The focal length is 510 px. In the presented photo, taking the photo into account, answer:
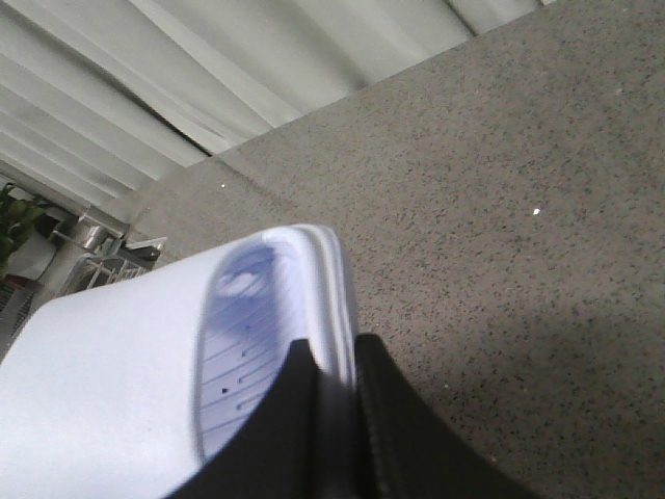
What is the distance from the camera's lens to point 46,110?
1.009 m

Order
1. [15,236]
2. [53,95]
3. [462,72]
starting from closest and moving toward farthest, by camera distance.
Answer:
[462,72], [53,95], [15,236]

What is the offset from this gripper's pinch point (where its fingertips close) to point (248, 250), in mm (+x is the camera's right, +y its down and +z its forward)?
(-25, -29, 24)

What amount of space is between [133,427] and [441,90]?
458mm

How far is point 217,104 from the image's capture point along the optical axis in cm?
78.9

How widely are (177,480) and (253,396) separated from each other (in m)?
0.028

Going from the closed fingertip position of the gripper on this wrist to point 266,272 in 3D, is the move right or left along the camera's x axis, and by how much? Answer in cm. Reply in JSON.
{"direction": "left", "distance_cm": 2.0}

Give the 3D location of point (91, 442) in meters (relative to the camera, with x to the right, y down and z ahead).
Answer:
(-0.064, 0.053, 0.134)

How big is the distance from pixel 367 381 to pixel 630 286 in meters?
0.241

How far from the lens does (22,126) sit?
113.9cm

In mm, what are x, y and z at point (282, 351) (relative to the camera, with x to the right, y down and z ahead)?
(-15, 31, 141)

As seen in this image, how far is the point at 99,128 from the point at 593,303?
0.991m

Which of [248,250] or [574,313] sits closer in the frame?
[248,250]

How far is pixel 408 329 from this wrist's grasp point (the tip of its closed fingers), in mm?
266

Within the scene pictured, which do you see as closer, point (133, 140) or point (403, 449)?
point (403, 449)

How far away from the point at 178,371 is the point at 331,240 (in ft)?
0.170

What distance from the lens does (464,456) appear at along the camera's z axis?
0.070 m

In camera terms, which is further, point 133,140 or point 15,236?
point 15,236

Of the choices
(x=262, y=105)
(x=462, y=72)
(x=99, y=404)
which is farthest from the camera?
(x=262, y=105)

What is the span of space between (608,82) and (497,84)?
0.347 feet

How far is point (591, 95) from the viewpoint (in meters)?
0.367

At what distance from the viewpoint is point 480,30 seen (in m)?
0.518

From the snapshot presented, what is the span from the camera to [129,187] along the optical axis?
50.12 inches

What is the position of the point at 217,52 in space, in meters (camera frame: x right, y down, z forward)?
(-0.153, -0.239, 0.657)

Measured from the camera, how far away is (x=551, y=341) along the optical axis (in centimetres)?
29.2

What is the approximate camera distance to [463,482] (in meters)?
0.063

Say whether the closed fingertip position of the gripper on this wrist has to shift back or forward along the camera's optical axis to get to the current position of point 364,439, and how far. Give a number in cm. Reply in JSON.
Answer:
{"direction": "back", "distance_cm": 4.2}
